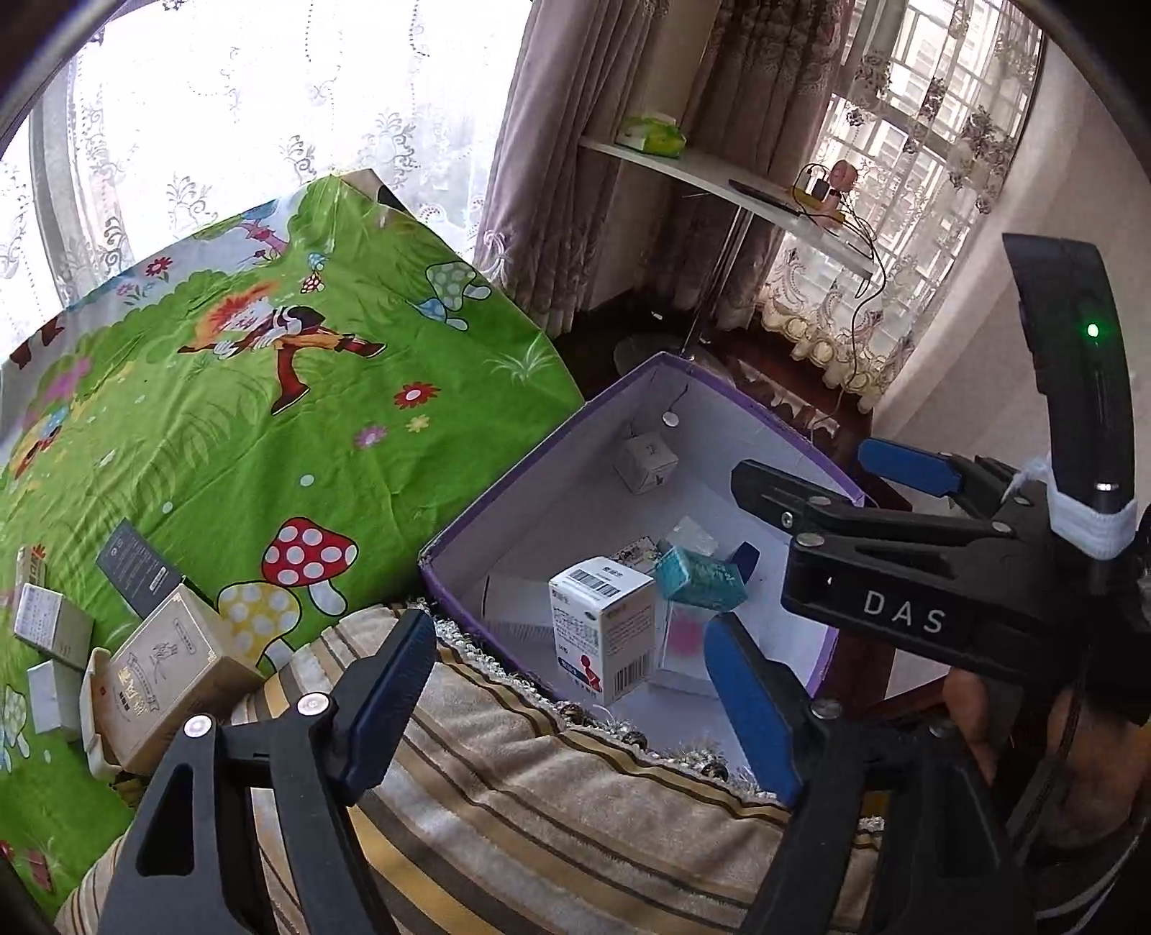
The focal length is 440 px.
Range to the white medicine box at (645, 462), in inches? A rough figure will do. About 16 inches
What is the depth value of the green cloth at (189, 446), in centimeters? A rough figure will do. About 26 centimeters
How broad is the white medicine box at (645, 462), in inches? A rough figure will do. About 2 inches
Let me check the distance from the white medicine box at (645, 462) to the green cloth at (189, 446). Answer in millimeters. About 407 millimeters
